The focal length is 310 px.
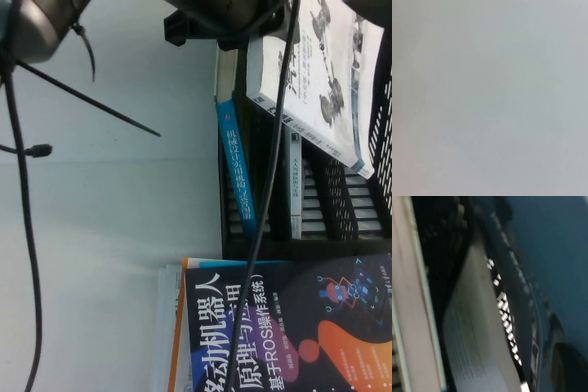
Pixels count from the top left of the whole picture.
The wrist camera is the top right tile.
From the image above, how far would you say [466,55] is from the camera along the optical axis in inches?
16.47

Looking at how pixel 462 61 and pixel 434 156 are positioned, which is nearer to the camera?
pixel 434 156

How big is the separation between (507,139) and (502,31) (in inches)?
6.20

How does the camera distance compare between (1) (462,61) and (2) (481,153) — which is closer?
(2) (481,153)

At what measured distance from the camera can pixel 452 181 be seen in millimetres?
349

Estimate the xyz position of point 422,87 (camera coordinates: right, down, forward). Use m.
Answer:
(-0.084, -0.013, 0.400)

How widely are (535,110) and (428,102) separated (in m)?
0.13

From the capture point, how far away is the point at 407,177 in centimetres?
35.3

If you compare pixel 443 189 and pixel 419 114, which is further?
pixel 419 114

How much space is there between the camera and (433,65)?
412 mm

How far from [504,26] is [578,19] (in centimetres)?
10.8

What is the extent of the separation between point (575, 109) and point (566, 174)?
3.27 inches

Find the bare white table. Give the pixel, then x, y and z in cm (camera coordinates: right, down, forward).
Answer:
(516, 92), at (3.4, -0.8, 39.4)

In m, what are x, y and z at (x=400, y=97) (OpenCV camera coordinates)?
(-0.109, 0.000, 0.394)

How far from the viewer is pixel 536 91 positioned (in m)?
0.39

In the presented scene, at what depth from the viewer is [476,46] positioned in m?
0.42

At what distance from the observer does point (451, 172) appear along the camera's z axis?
353mm

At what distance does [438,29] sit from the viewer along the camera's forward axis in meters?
0.44
